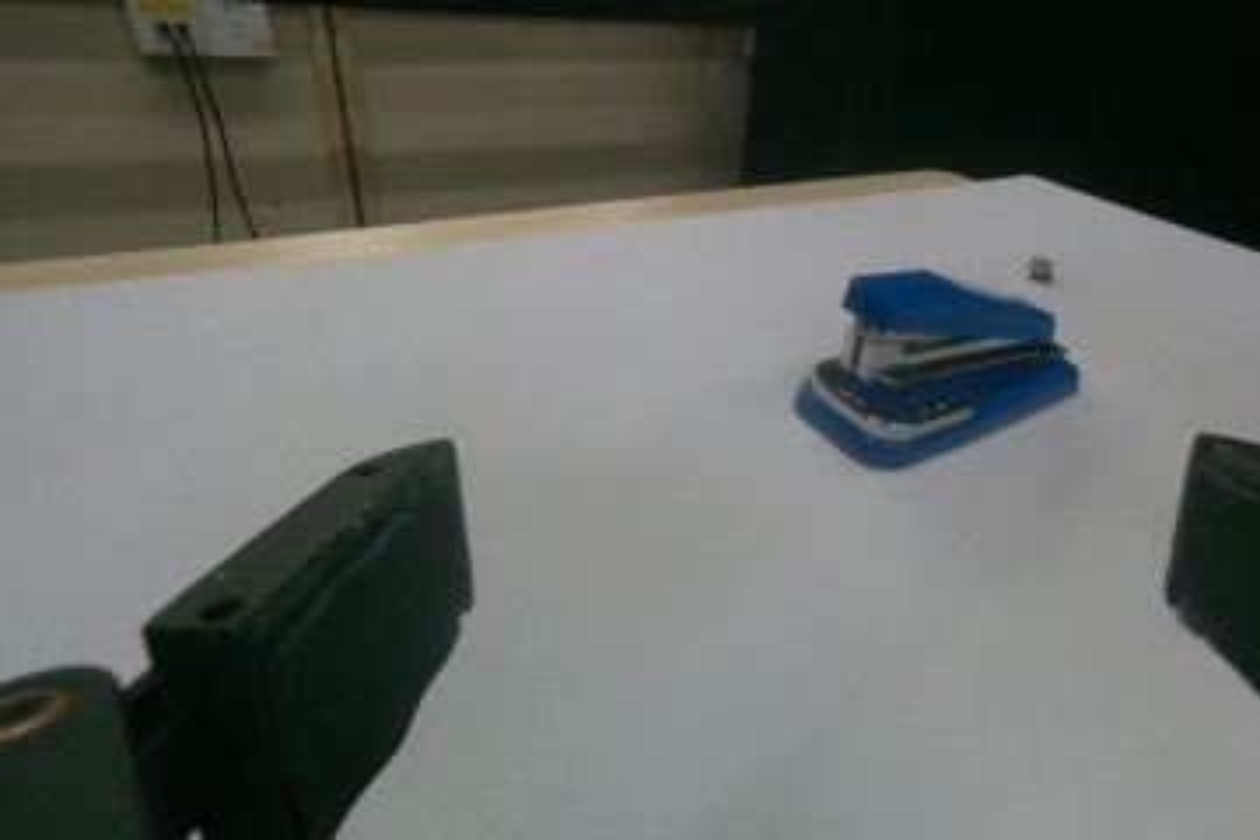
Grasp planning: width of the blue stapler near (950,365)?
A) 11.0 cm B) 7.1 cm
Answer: B
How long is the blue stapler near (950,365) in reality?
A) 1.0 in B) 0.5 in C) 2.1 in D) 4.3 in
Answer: D
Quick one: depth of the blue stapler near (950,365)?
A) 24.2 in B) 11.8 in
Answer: B
